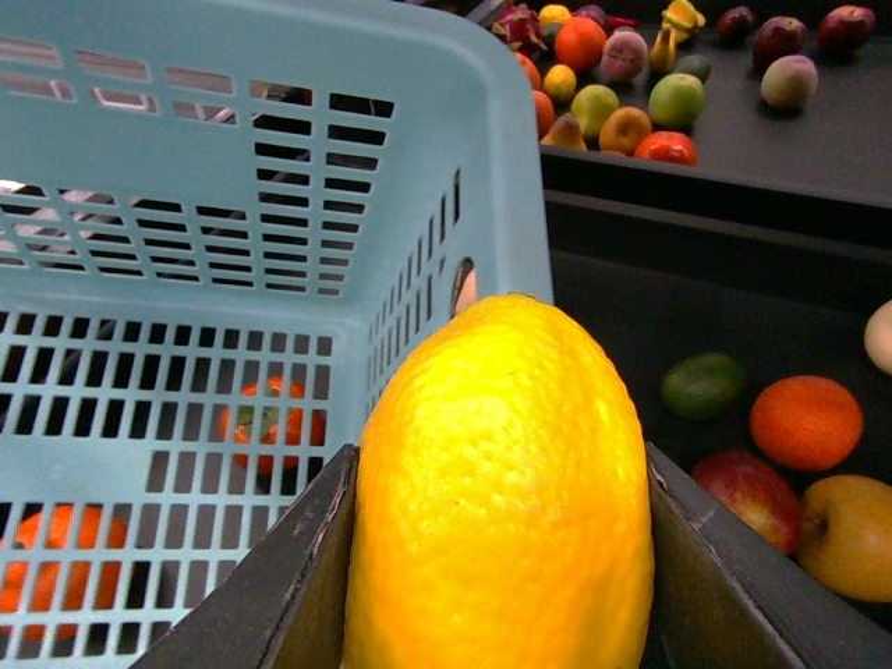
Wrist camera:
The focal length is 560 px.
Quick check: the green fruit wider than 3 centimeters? Yep
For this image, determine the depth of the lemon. 7.3 centimeters from the camera.
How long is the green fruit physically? It's 7.6 centimeters long.
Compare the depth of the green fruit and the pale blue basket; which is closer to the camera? It's the pale blue basket.
